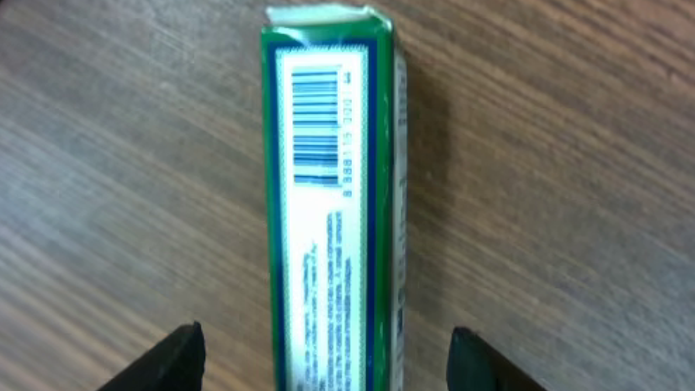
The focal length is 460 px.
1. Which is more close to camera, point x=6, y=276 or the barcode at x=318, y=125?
barcode at x=318, y=125
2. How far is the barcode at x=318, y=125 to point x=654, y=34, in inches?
3.3
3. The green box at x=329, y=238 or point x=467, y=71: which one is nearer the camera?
green box at x=329, y=238
